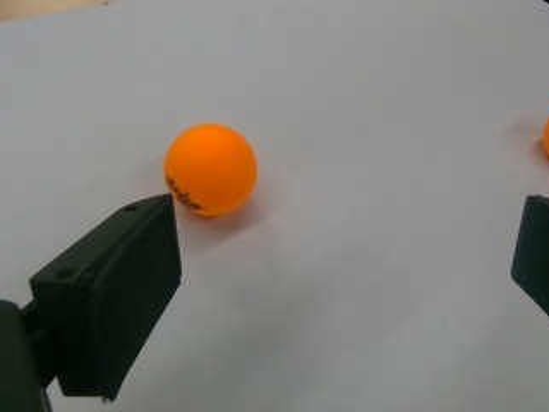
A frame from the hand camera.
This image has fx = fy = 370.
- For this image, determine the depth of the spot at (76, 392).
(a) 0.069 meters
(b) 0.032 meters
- (a)
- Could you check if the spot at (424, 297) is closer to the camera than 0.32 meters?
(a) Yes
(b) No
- (a)
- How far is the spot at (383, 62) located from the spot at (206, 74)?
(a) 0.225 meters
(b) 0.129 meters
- (b)
